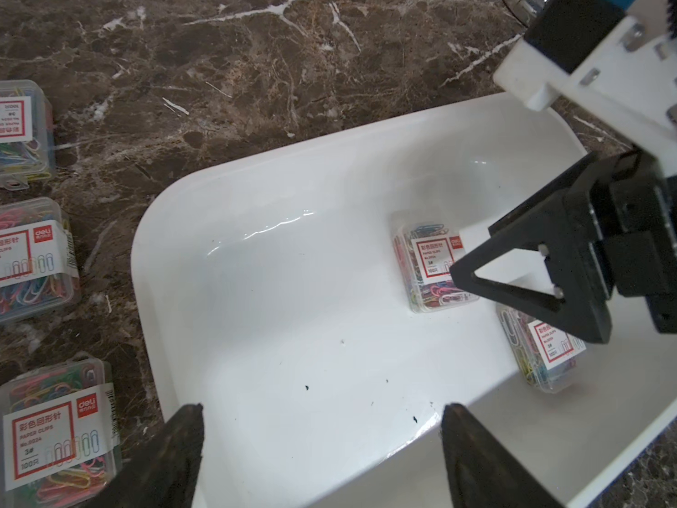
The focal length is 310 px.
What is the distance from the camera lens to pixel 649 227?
0.128m

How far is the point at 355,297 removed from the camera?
25.1 centimetres

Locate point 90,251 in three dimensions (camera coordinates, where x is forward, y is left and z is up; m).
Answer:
(0.213, 0.181, 0.002)

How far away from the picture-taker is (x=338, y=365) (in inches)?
9.19

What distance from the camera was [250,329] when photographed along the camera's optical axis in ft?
0.734

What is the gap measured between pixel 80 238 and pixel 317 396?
20.4 cm

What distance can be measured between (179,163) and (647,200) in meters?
0.286

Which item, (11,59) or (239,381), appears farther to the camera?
(11,59)

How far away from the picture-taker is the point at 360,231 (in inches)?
10.60

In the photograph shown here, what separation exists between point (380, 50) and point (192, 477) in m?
0.389

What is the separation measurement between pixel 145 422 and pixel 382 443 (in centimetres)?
16.3

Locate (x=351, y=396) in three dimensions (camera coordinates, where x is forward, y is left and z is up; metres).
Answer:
(0.230, -0.009, -0.098)

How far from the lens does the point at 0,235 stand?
17.9cm

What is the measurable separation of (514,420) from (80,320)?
1.062 feet

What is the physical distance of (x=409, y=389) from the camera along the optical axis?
9.55 inches

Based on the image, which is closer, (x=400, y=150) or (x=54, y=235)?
(x=54, y=235)

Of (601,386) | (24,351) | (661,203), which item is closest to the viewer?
(661,203)

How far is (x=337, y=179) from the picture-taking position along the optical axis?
0.251 meters

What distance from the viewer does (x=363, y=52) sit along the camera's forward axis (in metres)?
0.339

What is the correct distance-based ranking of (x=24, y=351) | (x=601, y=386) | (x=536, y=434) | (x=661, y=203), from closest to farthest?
(x=661, y=203), (x=24, y=351), (x=536, y=434), (x=601, y=386)

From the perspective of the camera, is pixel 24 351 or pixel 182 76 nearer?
pixel 24 351

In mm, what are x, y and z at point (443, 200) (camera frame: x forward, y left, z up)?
(303, -101, 49)

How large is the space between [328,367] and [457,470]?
0.496ft
